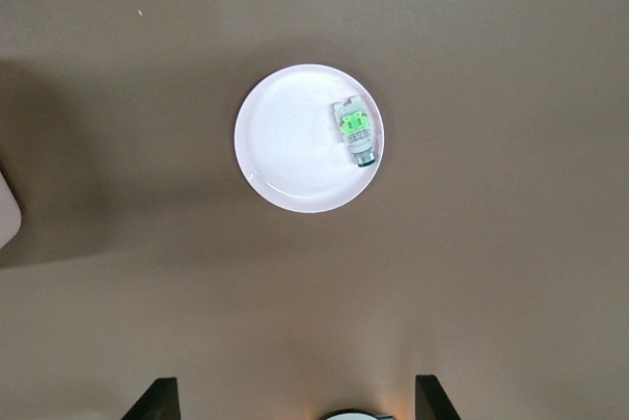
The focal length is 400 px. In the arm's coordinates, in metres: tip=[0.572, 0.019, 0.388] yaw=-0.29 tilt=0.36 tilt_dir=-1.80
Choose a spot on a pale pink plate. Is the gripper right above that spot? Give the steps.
Pale pink plate: pixel (292, 153)
Spot straight below the gripper: (304, 144)
Error right in the image ≈ -0.016 m
Error up in the image ≈ -0.010 m
Image right, in the arm's axes = (cos(yaw), sin(yaw)) = (cos(-0.29), sin(-0.29)) = (0.958, -0.286)
Image up, in the arm's axes = (-sin(yaw), cos(yaw)) = (0.286, 0.958)
Move = error right * image right + error up * image up = -0.016 * (0.958, -0.286) + (-0.010) * (0.286, 0.958) = (-0.018, -0.005) m
Target = tip + move = (0.572, 0.019) + (-0.018, -0.005) = (0.554, 0.014) m
Distance to move = sqrt((-0.018)^2 + (-0.005)^2) = 0.019 m
Lined up (within 0.02 m)? 0.019 < 0.02, so yes
